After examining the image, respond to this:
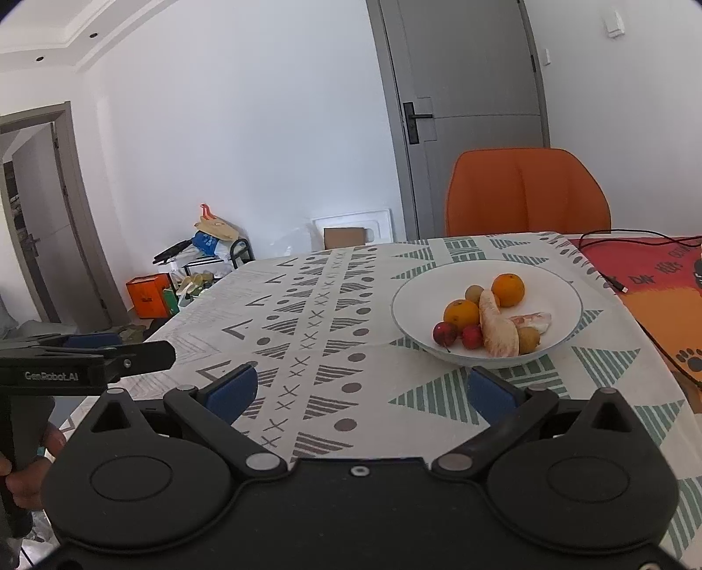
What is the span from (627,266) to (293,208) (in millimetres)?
1785

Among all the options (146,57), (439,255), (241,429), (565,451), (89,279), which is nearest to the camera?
(565,451)

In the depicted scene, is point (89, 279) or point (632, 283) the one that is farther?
point (89, 279)

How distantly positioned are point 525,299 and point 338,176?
1.606 metres

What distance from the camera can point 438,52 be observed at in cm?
137.4

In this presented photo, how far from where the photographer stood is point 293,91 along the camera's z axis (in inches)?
62.53

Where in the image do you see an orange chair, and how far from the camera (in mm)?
(527, 193), 796 mm

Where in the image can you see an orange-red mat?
(650, 281)

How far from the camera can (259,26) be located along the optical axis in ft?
4.605

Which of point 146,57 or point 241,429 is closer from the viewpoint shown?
point 241,429

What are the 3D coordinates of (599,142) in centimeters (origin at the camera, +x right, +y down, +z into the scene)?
(96.3, -59.0, 95.2)

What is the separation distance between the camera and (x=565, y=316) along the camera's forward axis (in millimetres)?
285

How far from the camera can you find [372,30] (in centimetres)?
136.2

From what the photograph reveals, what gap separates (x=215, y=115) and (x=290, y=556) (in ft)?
7.226

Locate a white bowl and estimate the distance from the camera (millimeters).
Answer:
(557, 281), 330 millimeters

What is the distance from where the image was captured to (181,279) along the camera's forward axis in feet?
6.787

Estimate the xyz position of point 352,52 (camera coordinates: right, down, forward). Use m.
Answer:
(-0.045, -1.293, 1.443)

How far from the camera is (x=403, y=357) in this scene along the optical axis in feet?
1.071

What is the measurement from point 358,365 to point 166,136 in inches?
89.75

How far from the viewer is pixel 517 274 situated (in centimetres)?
37.8
